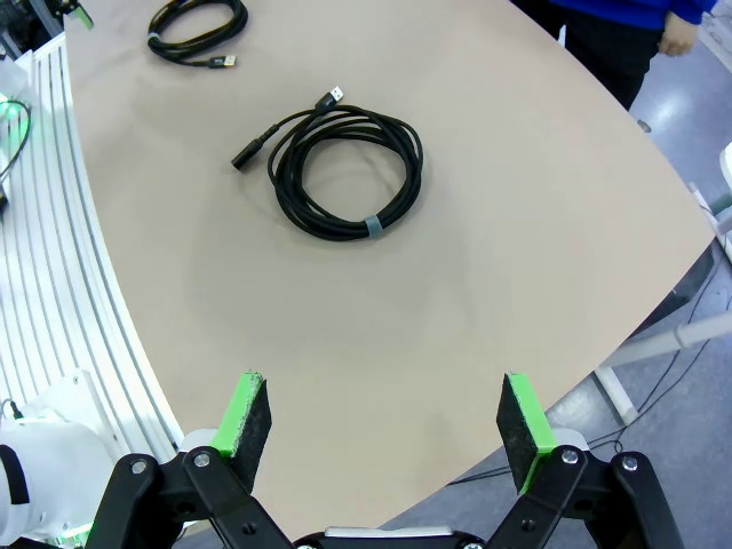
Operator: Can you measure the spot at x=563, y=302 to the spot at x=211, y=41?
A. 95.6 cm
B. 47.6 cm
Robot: B
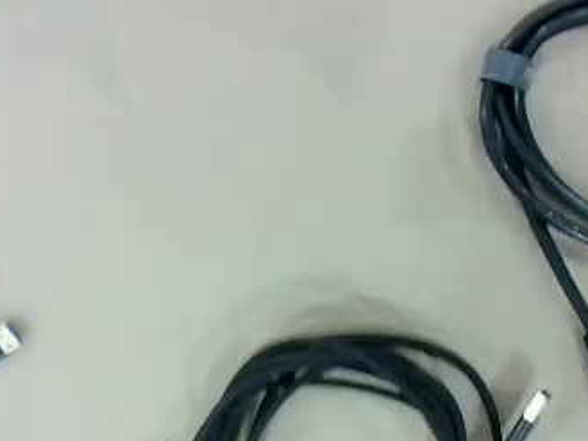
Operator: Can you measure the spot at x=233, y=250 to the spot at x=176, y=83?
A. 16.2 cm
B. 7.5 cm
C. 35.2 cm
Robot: B
